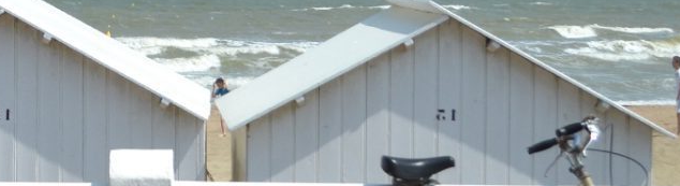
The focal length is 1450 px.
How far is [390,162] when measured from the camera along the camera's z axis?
3.97 metres

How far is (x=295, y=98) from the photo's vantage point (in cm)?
744

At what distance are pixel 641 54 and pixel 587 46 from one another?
2.39 meters

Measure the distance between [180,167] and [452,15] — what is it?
63.0 inches

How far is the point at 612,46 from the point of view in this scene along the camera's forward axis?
40241mm

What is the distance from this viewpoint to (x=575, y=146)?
164 inches

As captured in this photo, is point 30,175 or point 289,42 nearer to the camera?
point 30,175

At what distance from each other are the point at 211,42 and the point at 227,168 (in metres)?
23.8

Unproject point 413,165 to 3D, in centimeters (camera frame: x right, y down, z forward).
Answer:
(20, 19, 391)

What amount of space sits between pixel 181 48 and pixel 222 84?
2016 centimetres

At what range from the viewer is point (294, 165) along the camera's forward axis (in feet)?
24.6

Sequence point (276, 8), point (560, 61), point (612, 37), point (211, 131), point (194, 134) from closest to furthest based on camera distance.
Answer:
point (194, 134)
point (211, 131)
point (560, 61)
point (612, 37)
point (276, 8)

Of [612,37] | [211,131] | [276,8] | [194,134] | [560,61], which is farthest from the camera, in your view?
[276,8]

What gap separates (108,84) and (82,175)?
502 mm

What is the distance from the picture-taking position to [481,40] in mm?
7608

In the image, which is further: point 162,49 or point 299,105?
point 162,49

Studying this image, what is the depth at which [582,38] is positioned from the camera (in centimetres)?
4506

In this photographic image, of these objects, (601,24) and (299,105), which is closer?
(299,105)

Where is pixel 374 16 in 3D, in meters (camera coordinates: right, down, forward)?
(0.21, -0.47, 8.94)

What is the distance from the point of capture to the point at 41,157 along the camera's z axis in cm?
748

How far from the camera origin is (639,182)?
7.69 meters

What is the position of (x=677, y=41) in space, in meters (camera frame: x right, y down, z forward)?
(9.69, -1.48, 42.27)

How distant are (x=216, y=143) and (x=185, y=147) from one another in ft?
38.2
